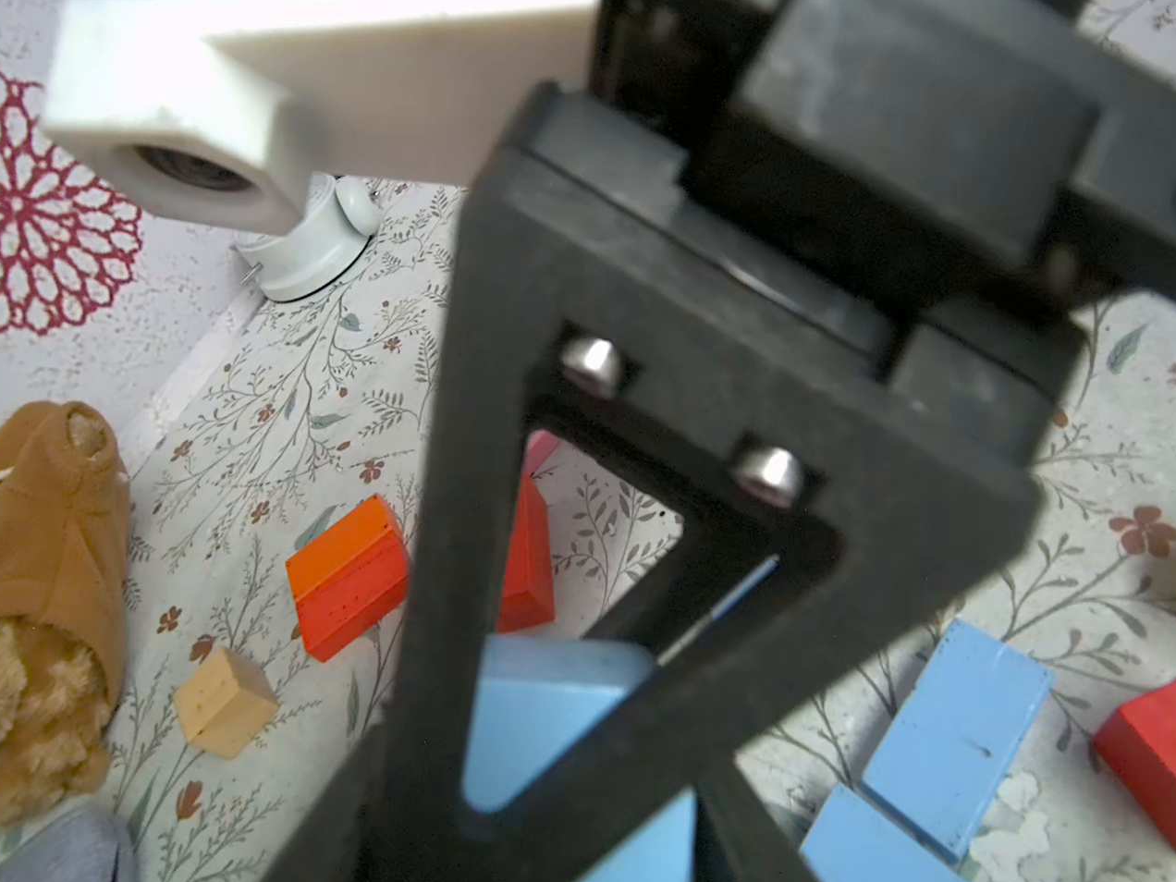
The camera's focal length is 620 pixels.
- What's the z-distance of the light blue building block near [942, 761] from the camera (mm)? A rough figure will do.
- 185 mm
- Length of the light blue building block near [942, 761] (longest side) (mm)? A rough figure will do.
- 60 mm
